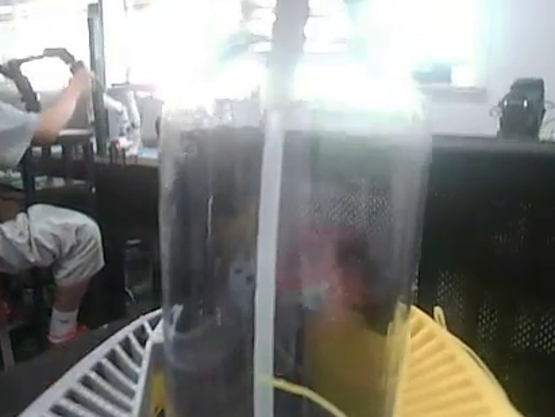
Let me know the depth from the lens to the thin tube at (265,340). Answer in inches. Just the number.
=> 3.6
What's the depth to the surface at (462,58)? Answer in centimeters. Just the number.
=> 217.7
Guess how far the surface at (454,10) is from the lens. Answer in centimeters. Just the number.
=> 217.9
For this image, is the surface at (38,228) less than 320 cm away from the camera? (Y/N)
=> Y
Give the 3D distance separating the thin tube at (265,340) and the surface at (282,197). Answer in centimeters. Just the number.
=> 2.2
